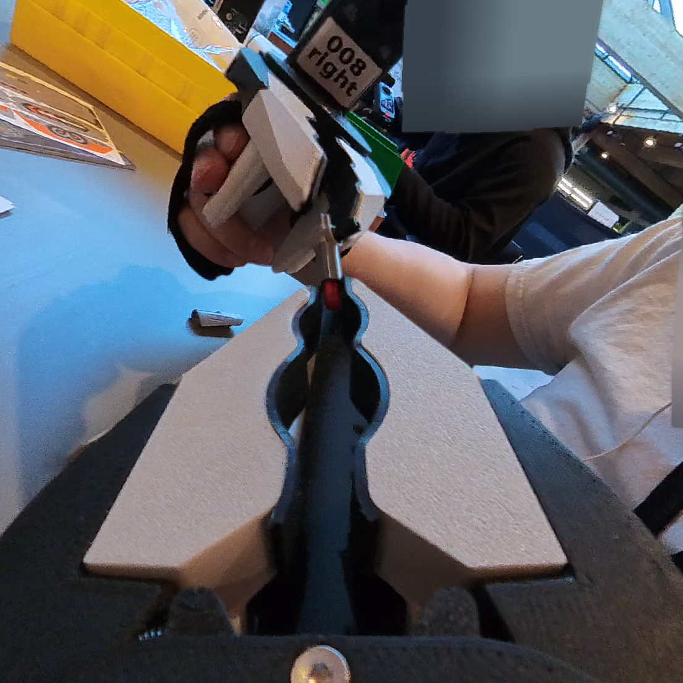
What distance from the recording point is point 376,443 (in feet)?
0.27

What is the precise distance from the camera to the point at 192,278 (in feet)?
1.20

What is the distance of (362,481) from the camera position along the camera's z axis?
77 mm

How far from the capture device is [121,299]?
297 millimetres

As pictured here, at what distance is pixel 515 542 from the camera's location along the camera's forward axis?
68 millimetres

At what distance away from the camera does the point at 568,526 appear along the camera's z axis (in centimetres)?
7.0

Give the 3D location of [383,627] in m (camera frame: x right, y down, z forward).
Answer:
(0.017, 0.115, 0.204)

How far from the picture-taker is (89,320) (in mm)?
266

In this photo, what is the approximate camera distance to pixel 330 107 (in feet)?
0.90

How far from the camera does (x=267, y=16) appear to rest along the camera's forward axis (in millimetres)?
1165

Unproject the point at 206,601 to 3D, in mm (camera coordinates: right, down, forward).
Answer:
(-16, 31, 60)

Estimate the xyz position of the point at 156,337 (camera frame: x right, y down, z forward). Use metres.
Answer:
(-0.109, -0.004, 0.290)
